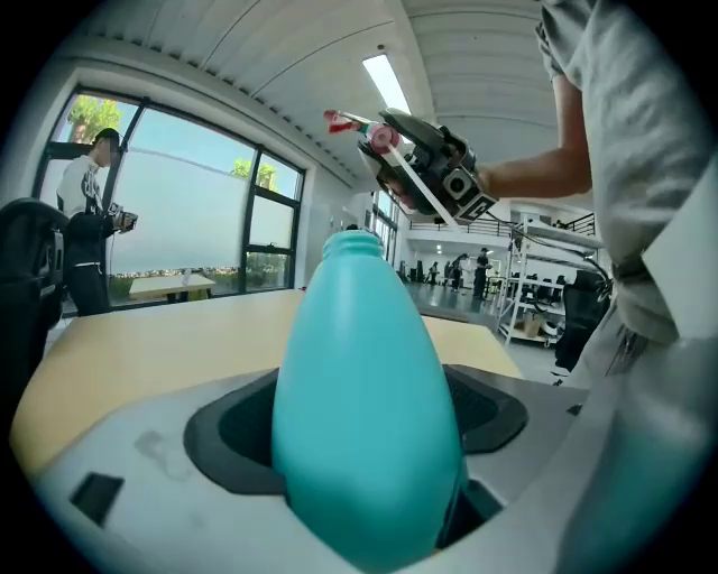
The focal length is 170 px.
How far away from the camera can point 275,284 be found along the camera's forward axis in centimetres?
270.2

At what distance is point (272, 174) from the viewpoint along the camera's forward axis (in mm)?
2175

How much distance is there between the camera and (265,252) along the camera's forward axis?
2.400 meters

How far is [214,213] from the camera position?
5.365 feet

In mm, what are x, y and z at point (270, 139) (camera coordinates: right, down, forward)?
(-1254, -2029, 1728)

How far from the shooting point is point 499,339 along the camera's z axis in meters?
2.306

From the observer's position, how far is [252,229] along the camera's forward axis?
2.142 m

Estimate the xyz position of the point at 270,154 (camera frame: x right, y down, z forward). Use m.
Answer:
(-1.387, -2.021, 2.009)

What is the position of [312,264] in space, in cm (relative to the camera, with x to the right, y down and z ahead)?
(-89.2, -40.4, 296.6)

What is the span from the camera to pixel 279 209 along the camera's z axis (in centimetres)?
246.4

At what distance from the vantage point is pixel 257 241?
225.5 centimetres

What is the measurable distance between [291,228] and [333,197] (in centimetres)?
108.8

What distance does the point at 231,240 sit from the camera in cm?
192.1
